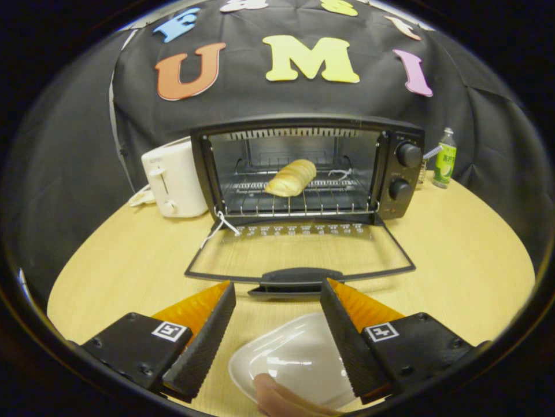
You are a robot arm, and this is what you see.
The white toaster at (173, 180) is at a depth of 0.289m.
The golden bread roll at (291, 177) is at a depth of 0.260m.
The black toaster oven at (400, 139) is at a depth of 0.190m.
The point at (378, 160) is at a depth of 0.222m.
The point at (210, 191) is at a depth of 0.260m.
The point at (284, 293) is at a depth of 0.166m.
